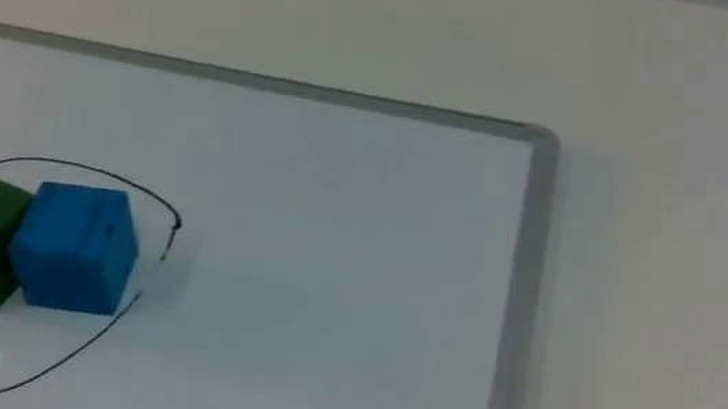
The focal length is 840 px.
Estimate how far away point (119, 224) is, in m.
0.442
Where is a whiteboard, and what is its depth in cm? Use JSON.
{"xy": [336, 308], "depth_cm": 46.3}
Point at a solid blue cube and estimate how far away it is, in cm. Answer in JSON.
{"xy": [75, 245], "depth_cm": 42.6}
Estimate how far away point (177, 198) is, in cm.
51.9
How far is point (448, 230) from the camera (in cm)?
50.2
